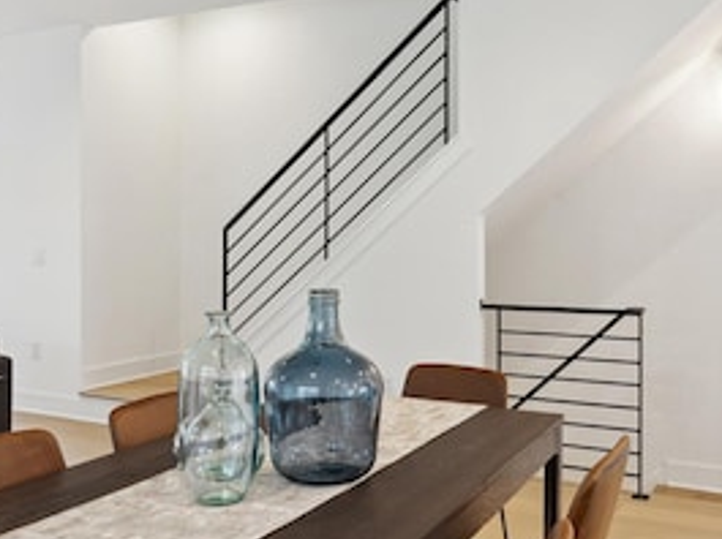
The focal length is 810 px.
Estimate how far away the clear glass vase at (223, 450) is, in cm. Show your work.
Edge pixels: (224, 380), (213, 506)
Actual span ≈ 24.9 cm
Span in the image = √((224 - 213)² + (506 - 380)²) = 126 px
Depth = focal length · actual span / span in the image = 810 · 24.9 / 126 = 160.1 cm
